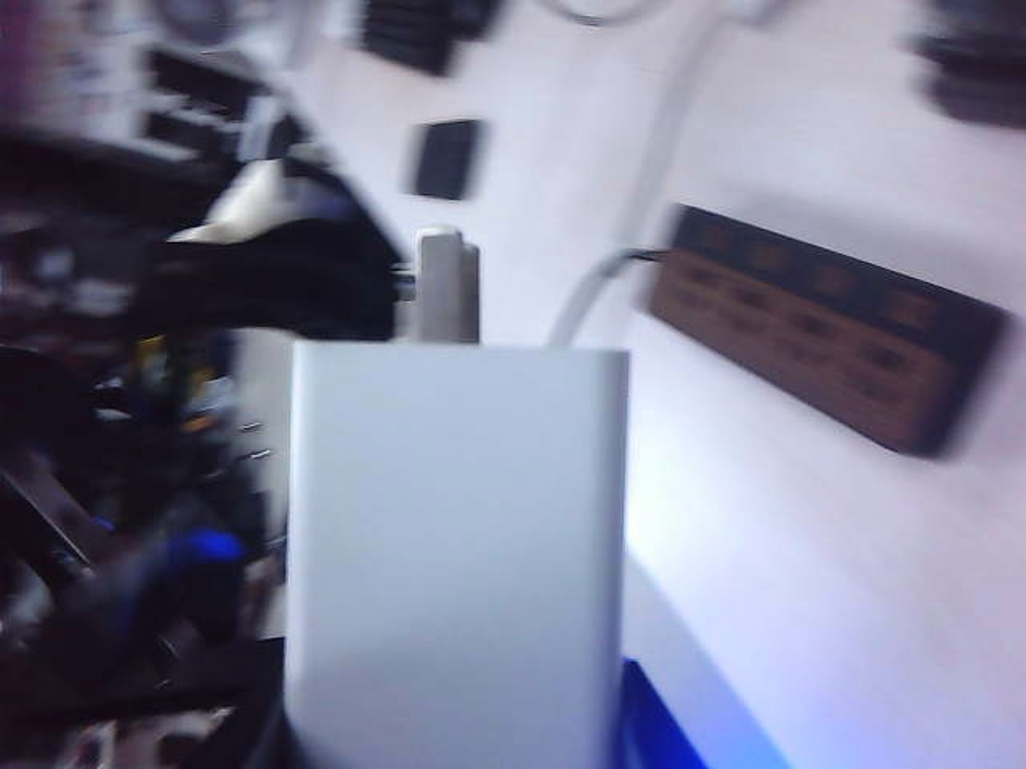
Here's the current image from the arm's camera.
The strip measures 6.9 centimetres across.
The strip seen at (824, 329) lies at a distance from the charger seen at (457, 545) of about 29.6 centimetres.
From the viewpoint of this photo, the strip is 34.6 centimetres away.
